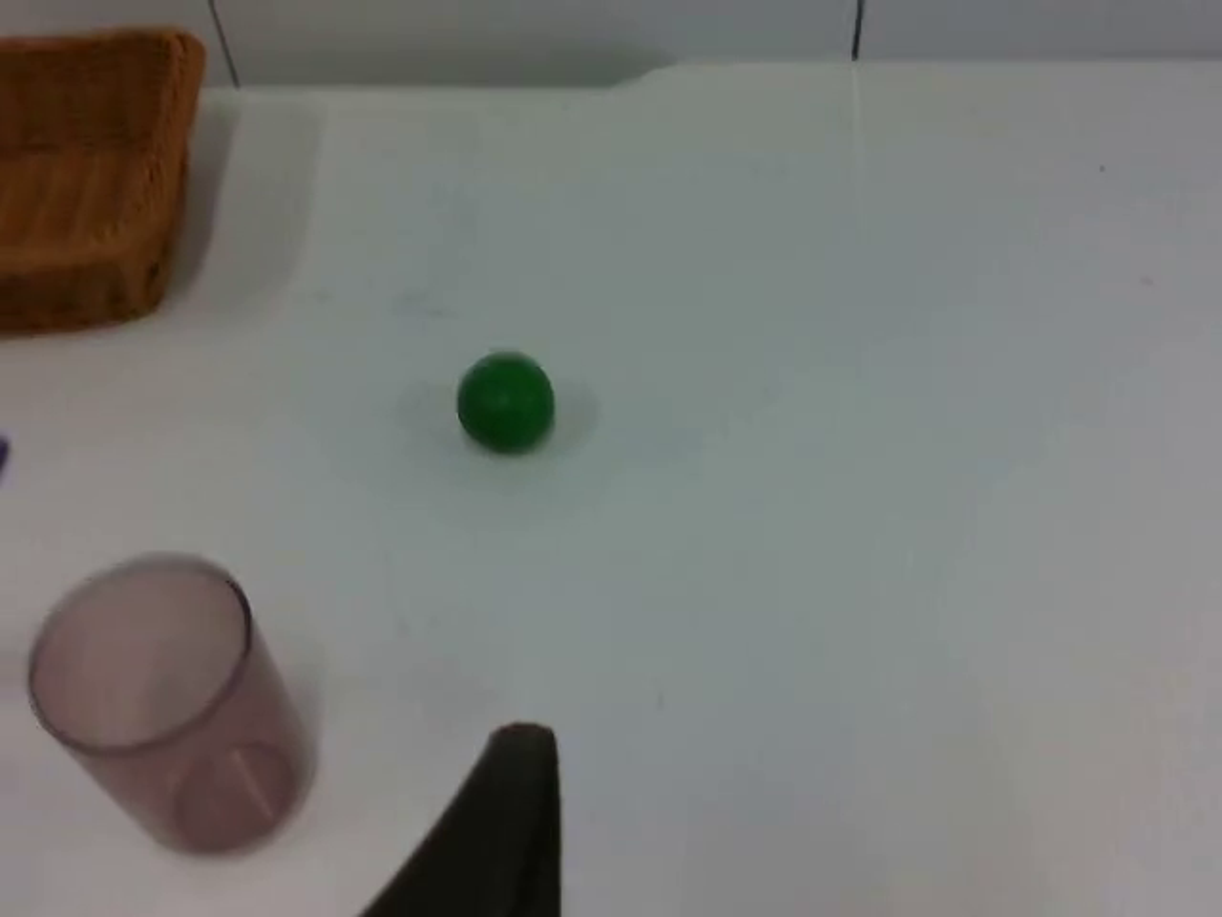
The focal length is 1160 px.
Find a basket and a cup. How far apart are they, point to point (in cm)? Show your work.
Basket: pixel (88, 172), depth ≈ 68.7 cm
Cup: pixel (182, 698), depth ≈ 42.3 cm
Difference across the image ≈ 30.1 cm
Depth difference = 68.7 − 42.3 = 26.4 cm
Straight-line distance = √(difference across the image² + depth difference²) = √(30.1² + 26.4²) = 40.0 cm
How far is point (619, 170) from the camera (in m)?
0.678
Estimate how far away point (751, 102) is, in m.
0.720
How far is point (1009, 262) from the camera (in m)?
0.612
